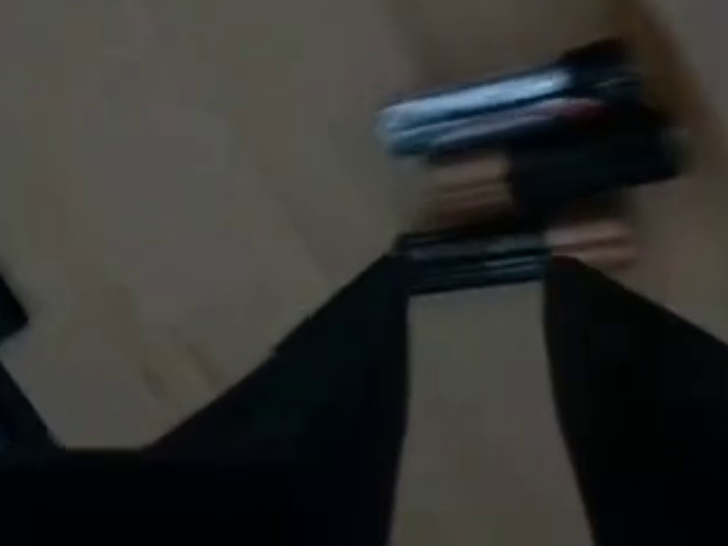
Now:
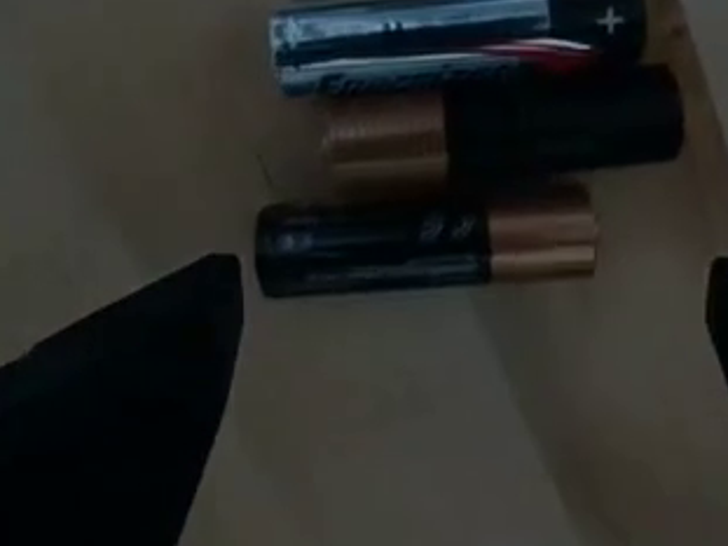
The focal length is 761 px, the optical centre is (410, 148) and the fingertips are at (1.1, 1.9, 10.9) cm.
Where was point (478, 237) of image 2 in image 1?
[542, 245]
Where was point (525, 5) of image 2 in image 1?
[550, 79]
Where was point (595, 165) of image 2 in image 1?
[618, 185]
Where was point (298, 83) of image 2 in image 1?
[405, 149]
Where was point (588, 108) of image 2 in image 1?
[603, 145]
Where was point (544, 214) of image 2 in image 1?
[584, 225]
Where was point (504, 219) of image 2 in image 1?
[556, 230]
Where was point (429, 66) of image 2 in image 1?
[494, 126]
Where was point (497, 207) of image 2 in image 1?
[552, 222]
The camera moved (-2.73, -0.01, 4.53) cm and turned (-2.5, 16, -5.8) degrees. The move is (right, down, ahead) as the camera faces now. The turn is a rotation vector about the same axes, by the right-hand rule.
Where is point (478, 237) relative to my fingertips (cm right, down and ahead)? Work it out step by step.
Same point in image 1: (542, 245)
Lens distortion: small
Without the rotation = (542, 245) rotated by (2.5, -16, 5.8) degrees = (319, 213)
Parallax in x = 319 − 478 = -159 px
Pixels from centre = 319 − 410 = -91 px
Depth = (focal length × move right − pixels from centre × move ahead) ÷ parallax = (761 × (-2.73) − (-91) × 4.53) ÷ (-159) = (-2077.53 − (-412.23)) ÷ (-159) = -1665.3 ÷ (-159) = 10.5 cm
Right of the camera = (x − centre x) × depth ÷ focal length = (478 − 410) × 10.5 ÷ 761 = 0.9 cm
Down from the camera = (y − centre y) × depth ÷ focal length = (237 − 148) × 10.5 ÷ 761 = 1.2 cm
Offset = (right, down, depth) − fingertips = (0.9, 1.2, 10.5) − (1.1, 1.9, 10.9) = (-0.2, -0.7, -0.4) cm
Between the fingers? yes
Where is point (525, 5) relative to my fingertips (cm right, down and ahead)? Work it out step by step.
Same point in image 1: (550, 79)
Lens distortion: small
Without the rotation = (550, 79) rotated by (2.5, -16, 5.8) degrees = (344, 50)
Parallax in x = 344 − 525 = -181 px
Pixels from centre = 344 − 410 = -66 px
Depth = (focal length × move right − pixels from centre × move ahead) ÷ parallax = (761 × (-2.73) − (-66) × 4.53) ÷ (-181) = (-2077.53 − (-298.98)) ÷ (-181) = -1778.55 ÷ (-181) = 9.8 cm
Right of the camera = (x − centre x) × depth ÷ focal length = (525 − 410) × 9.8 ÷ 761 = 1.5 cm
Down from the camera = (y − centre y) × depth ÷ focal length = (5 − 148) × 9.8 ÷ 761 = -1.8 cm
Offset = (right, down, depth) − fingertips = (1.5, -1.8, 9.8) − (1.1, 1.9, 10.9) = (0.4, -3.7, -1.1) cm
Between the fingers? no
